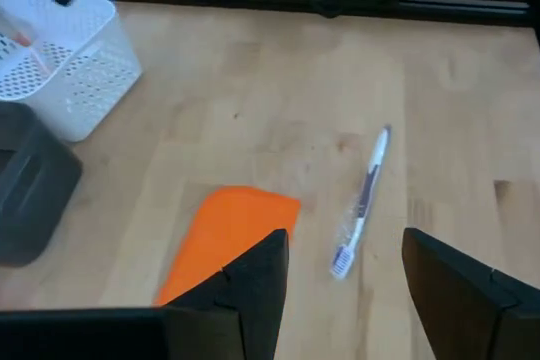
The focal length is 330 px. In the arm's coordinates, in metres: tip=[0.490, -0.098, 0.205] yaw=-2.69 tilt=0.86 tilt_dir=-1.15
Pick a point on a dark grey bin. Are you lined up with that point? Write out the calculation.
Dark grey bin: pixel (27, 190)
Where the gripper would land if lowered straight down: (318, 316)
Offset right in the picture ~ -0.257 m
Offset up in the picture ~ 0.096 m
Picture right, in the arm's axes = (cos(yaw), sin(yaw)) = (cos(-2.69), sin(-2.69)) = (-0.900, -0.436)
Picture up, in the arm's axes = (-sin(yaw), cos(yaw)) = (0.436, -0.900)
Move = offset right * picture right + offset up * picture up = -0.257 * (-0.900, -0.436) + 0.096 * (0.436, -0.900) = (0.273, 0.026) m
Goal = tip + move = (0.490, -0.098) + (0.273, 0.026) = (0.763, -0.072) m
Distance to move = sqrt(0.273**2 + 0.026**2) = 0.274 m
Lined up (within 0.02 m)? 0.274 >= 0.02, so no
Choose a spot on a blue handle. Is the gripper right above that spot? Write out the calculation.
Blue handle: pixel (360, 203)
Where the gripper would land if lowered straight down: (318, 316)
Offset right in the picture ~ 0.043 m
Offset up in the picture ~ 0.108 m
Picture right, in the arm's axes = (cos(yaw), sin(yaw)) = (cos(-2.69), sin(-2.69)) = (-0.900, -0.436)
Picture up, in the arm's axes = (-sin(yaw), cos(yaw)) = (0.436, -0.900)
Move = offset right * picture right + offset up * picture up = 0.043 * (-0.900, -0.436) + 0.108 * (0.436, -0.900) = (0.008, -0.116) m
Goal = tip + move = (0.490, -0.098) + (0.008, -0.116) = (0.498, -0.214) m
Distance to move = sqrt(0.008**2 + (-0.116)**2) = 0.116 m
Lined up (within 0.02 m)? 0.116 >= 0.02, so no
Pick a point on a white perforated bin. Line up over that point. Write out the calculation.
White perforated bin: pixel (65, 74)
Where the gripper would land if lowered straight down: (318, 316)
Offset right in the picture ~ -0.245 m
Offset up in the picture ~ 0.205 m
Picture right, in the arm's axes = (cos(yaw), sin(yaw)) = (cos(-2.69), sin(-2.69)) = (-0.900, -0.436)
Picture up, in the arm's axes = (-sin(yaw), cos(yaw)) = (0.436, -0.900)
Move = offset right * picture right + offset up * picture up = -0.245 * (-0.900, -0.436) + 0.205 * (0.436, -0.900) = (0.310, -0.078) m
Goal = tip + move = (0.490, -0.098) + (0.310, -0.078) = (0.800, -0.176) m
Distance to move = sqrt(0.310**2 + (-0.078)**2) = 0.320 m
Lined up already (within 0.02 m)? 0.320 >= 0.02, so no
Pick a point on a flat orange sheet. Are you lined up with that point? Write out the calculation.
Flat orange sheet: pixel (231, 240)
Where the gripper would land if lowered straight down: (318, 316)
Offset right in the picture ~ -0.084 m
Offset up in the picture ~ 0.069 m
Picture right, in the arm's axes = (cos(yaw), sin(yaw)) = (cos(-2.69), sin(-2.69)) = (-0.900, -0.436)
Picture up, in the arm's axes = (-sin(yaw), cos(yaw)) = (0.436, -0.900)
Move = offset right * picture right + offset up * picture up = -0.084 * (-0.900, -0.436) + 0.069 * (0.436, -0.900) = (0.106, -0.025) m
Goal = tip + move = (0.490, -0.098) + (0.106, -0.025) = (0.596, -0.123) m
Distance to move = sqrt(0.106**2 + (-0.025)**2) = 0.109 m
Lined up (within 0.02 m)? 0.109 >= 0.02, so no
